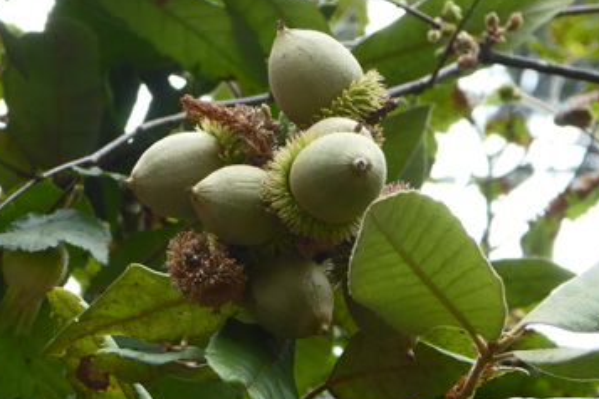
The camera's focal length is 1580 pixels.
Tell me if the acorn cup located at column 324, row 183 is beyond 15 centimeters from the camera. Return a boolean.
True
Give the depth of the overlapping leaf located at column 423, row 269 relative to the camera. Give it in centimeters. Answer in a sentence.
I'd estimate 31.8 centimeters.
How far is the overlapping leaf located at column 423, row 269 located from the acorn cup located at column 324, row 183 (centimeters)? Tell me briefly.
Around 2.6 centimeters, point to point.
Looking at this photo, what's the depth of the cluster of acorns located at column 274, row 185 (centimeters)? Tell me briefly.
Estimated at 32.7 centimeters.
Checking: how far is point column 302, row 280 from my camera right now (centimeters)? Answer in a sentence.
That's 32.7 centimeters.
